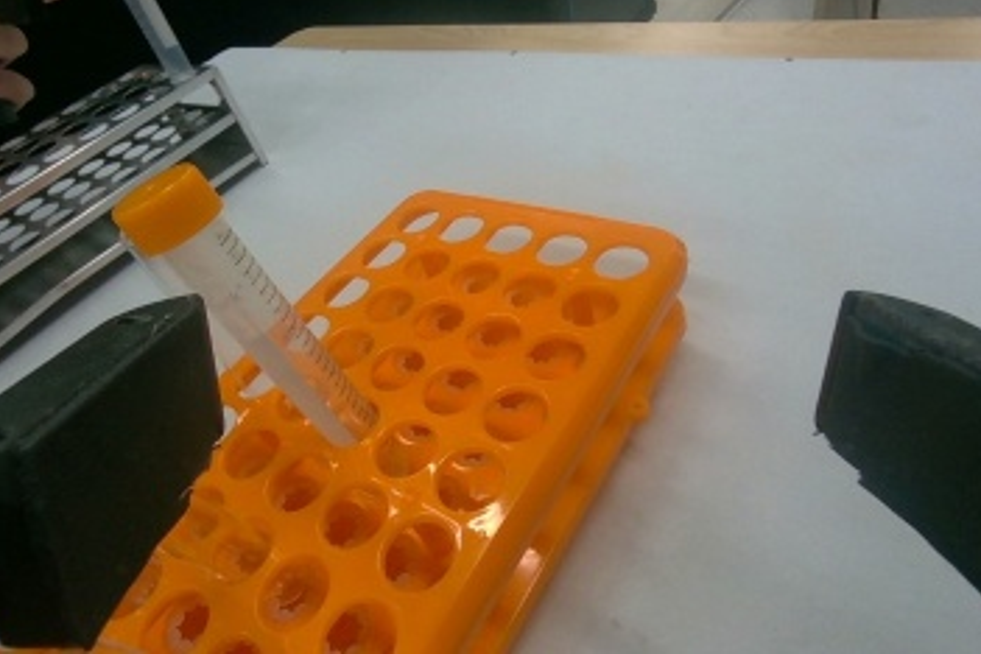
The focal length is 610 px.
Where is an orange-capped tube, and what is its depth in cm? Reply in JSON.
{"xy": [185, 241], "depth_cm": 13.1}
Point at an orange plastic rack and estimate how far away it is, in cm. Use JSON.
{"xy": [498, 314], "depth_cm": 19.7}
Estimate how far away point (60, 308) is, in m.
0.370
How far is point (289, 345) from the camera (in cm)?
15.4
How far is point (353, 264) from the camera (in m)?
0.238
